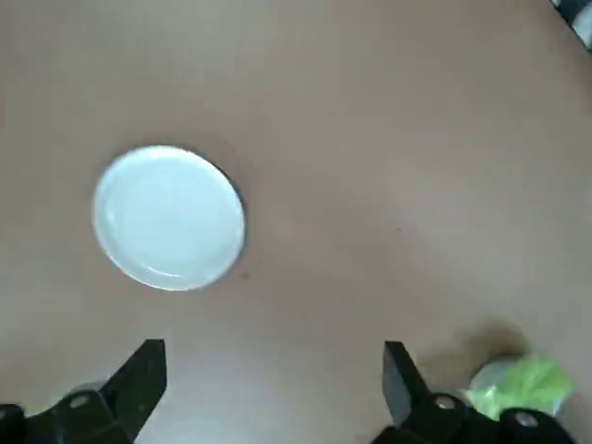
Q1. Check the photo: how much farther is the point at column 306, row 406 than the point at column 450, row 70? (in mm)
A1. about 137 millimetres

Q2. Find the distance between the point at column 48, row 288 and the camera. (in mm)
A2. about 505 millimetres

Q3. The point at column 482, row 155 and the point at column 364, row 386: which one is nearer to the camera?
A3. the point at column 482, row 155

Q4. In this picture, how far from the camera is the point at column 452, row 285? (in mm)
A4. about 514 millimetres

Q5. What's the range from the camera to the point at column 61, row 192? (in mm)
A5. about 466 millimetres

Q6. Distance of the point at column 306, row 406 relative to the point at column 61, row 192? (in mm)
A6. about 466 millimetres

